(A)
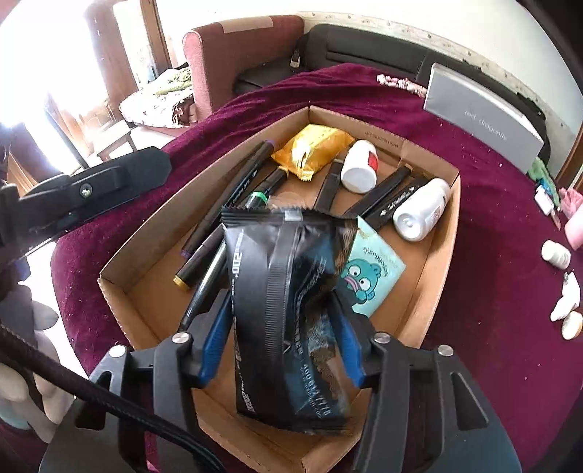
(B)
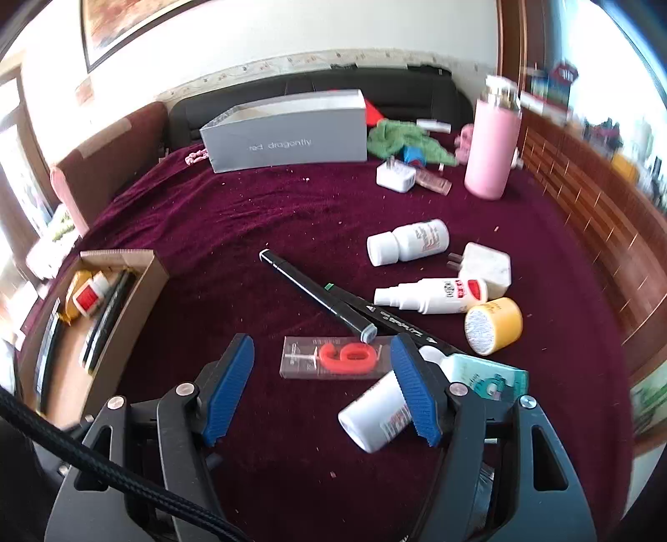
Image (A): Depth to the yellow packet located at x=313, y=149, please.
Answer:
19.9cm
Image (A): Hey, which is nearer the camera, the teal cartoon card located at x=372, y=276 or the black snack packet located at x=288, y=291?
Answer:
the black snack packet
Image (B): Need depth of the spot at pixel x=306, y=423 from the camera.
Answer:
15.2cm
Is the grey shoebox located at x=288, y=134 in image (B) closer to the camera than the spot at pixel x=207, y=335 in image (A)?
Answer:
no
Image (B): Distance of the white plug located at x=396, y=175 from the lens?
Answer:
31.1cm
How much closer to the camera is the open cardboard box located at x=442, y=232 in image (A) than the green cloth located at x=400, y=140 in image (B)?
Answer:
24.0cm
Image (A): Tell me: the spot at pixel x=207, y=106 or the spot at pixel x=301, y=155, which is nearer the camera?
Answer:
the spot at pixel x=301, y=155
